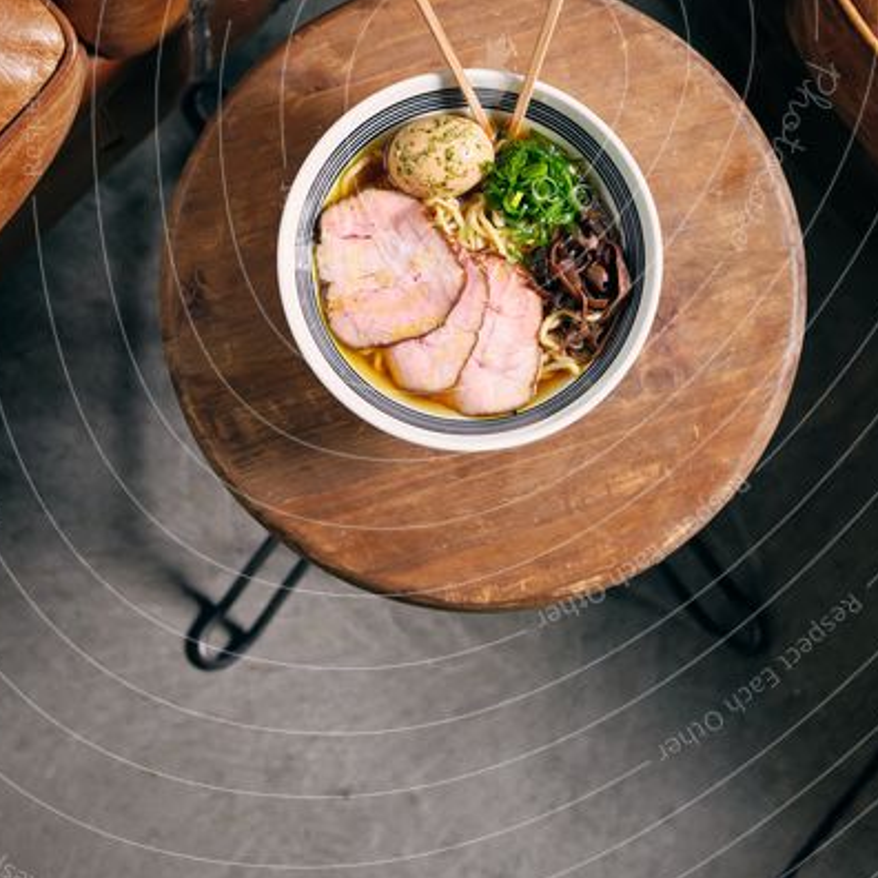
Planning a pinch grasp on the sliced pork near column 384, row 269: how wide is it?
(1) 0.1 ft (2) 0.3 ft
(2)

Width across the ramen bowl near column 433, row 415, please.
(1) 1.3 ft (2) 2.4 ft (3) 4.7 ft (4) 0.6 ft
(4)

